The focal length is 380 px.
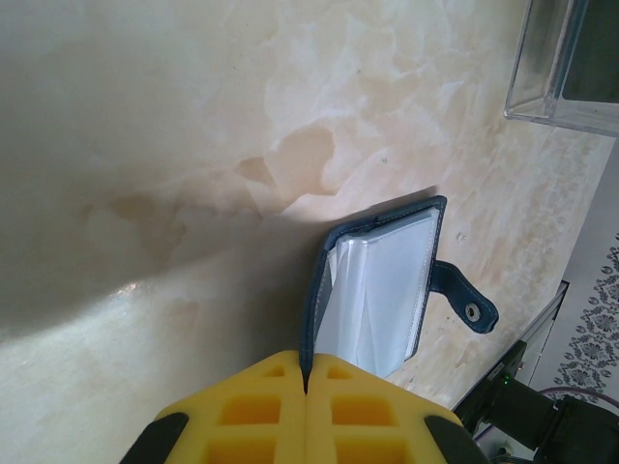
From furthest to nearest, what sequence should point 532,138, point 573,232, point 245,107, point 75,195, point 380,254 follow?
point 573,232, point 532,138, point 380,254, point 245,107, point 75,195

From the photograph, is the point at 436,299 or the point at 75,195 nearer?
the point at 75,195

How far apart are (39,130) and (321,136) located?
82 mm

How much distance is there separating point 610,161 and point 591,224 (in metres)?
0.103

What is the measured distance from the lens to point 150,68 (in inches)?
3.38

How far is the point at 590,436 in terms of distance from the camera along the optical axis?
1.238 feet

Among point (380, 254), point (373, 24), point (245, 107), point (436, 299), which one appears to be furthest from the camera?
point (436, 299)

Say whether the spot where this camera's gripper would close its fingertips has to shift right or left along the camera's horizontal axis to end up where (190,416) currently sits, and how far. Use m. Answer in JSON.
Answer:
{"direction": "left", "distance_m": 0.020}

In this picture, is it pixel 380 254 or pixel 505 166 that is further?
pixel 505 166

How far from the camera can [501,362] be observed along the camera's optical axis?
0.473 m

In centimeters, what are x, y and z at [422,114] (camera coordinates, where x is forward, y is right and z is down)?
(16.7, 5.2, -5.3)

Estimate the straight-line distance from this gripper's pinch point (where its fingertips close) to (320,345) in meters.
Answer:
0.062

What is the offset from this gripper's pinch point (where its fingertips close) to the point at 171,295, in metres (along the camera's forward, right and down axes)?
(0.017, -0.039, -0.017)

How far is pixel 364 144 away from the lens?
0.147 m

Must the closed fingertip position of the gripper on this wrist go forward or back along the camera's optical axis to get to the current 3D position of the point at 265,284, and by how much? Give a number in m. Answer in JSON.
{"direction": "forward", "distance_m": 0.042}

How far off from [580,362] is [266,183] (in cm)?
78.9

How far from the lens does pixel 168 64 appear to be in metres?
0.088

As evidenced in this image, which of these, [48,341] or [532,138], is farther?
[532,138]

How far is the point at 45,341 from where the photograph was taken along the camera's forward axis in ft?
0.296

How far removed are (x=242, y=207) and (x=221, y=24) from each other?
5.0 centimetres

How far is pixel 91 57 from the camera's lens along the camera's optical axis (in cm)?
7.7

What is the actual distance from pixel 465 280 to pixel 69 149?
177mm

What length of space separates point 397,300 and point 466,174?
0.091 metres

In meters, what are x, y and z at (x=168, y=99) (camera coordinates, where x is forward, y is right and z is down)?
(0.091, -0.032, -0.033)

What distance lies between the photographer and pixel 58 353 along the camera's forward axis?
3.67 inches

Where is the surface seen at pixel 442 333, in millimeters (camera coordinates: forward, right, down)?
(286, 105, 74)

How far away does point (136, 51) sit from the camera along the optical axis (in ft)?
0.271
